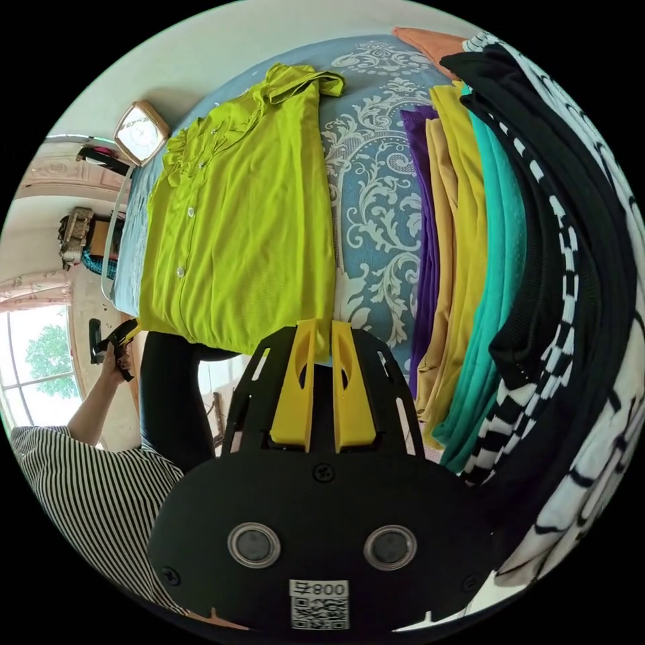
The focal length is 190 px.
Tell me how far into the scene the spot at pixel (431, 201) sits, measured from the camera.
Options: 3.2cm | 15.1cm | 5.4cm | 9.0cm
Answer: 15.1cm
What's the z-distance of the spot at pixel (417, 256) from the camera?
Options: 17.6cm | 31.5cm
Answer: 17.6cm
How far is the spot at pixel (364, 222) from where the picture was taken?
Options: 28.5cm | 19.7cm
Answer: 19.7cm
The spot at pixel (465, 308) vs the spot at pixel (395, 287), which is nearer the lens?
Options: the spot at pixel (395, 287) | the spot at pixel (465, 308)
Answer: the spot at pixel (465, 308)
